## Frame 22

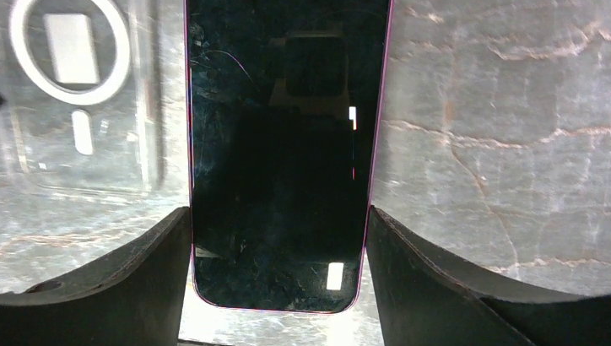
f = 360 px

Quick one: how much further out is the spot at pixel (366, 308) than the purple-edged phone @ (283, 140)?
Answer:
0.067 m
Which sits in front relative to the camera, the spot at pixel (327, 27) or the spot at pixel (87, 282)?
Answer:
the spot at pixel (87, 282)
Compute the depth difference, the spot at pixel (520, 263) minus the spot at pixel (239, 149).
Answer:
0.056 m
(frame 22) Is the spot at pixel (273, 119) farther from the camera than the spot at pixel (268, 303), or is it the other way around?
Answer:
the spot at pixel (268, 303)
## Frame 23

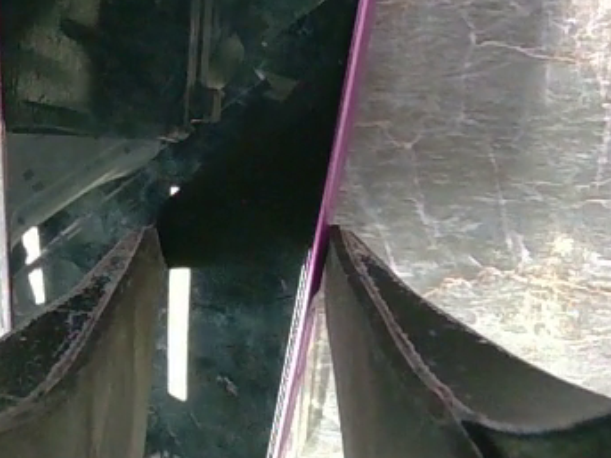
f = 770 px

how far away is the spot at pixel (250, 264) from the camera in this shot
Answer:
0.151 m
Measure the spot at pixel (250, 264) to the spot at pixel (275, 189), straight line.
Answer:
0.017 m
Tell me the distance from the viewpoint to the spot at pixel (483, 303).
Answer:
0.161 m
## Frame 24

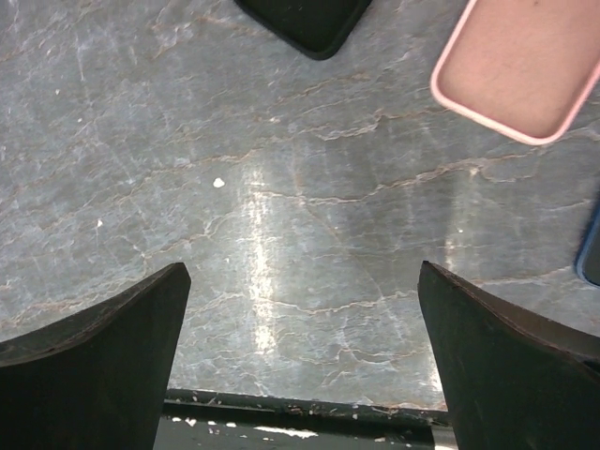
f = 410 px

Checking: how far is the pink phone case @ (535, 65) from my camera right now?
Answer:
0.212 m
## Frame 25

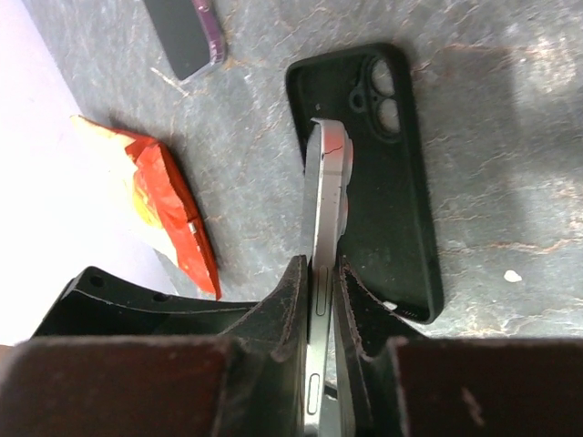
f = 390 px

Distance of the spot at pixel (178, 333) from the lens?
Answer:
0.211 m
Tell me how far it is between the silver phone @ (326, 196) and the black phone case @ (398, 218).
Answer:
0.095 m
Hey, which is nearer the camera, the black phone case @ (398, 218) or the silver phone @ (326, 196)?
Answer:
the silver phone
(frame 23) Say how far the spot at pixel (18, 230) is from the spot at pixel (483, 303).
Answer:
0.100 m
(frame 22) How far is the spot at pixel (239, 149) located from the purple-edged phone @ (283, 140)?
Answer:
0.017 m
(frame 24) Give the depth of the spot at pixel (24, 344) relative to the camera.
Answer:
0.078 m
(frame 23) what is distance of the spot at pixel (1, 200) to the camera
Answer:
0.162 m
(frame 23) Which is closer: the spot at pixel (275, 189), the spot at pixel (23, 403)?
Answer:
the spot at pixel (23, 403)
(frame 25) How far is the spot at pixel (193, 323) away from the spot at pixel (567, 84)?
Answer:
0.193 m
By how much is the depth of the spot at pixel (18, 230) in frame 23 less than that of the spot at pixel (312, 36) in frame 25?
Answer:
0.035 m
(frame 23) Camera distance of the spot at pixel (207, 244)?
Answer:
0.151 m
